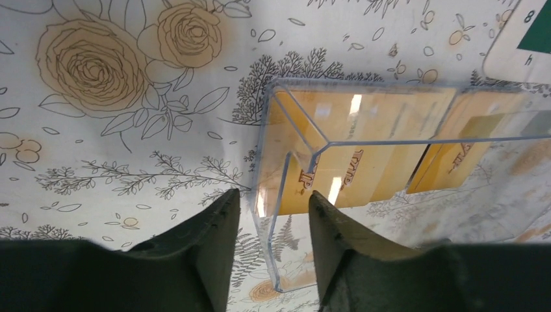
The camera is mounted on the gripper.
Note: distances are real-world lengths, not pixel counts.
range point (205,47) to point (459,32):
5.5 inches
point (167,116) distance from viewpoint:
5.3 inches
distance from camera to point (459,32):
6.2 inches
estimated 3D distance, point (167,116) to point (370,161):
4.8 inches
